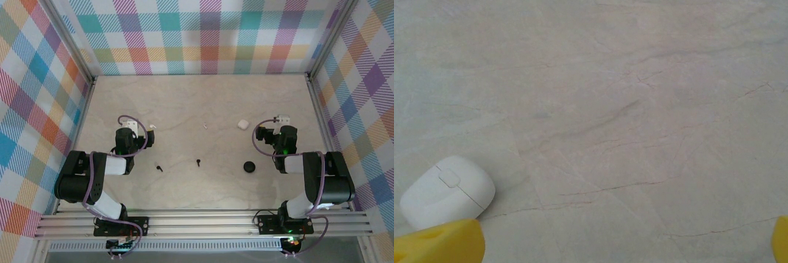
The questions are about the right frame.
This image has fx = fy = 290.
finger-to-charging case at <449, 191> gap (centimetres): 12.1
